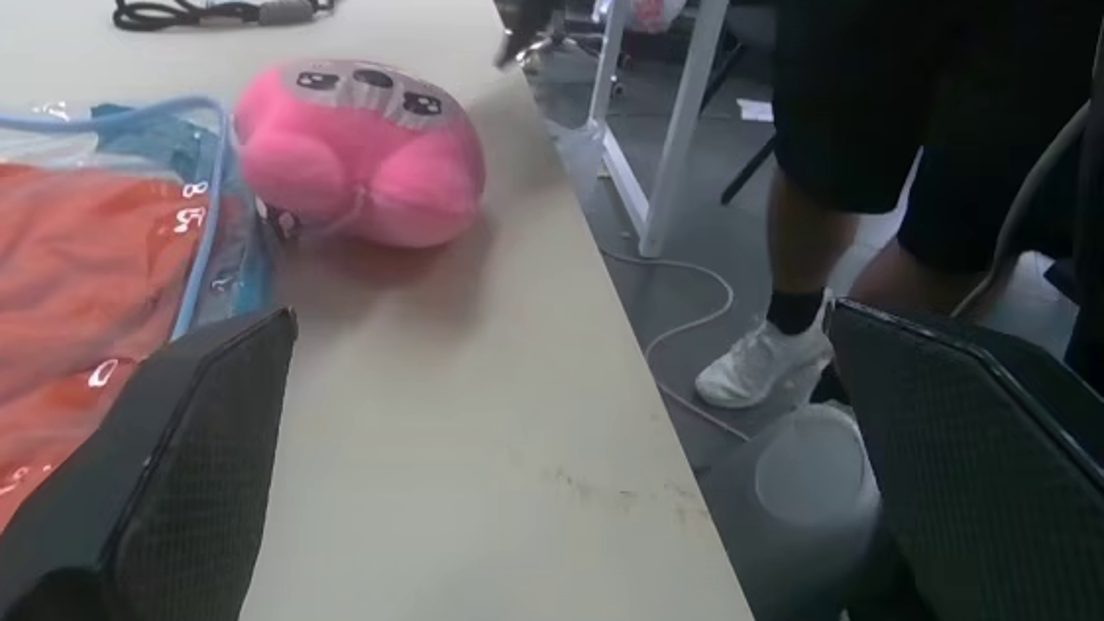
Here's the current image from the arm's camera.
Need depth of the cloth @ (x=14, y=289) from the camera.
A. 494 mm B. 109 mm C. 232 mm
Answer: C. 232 mm
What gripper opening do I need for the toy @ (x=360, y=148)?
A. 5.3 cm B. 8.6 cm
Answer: B. 8.6 cm
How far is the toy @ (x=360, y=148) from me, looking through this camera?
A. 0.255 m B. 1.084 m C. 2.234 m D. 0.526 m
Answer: A. 0.255 m
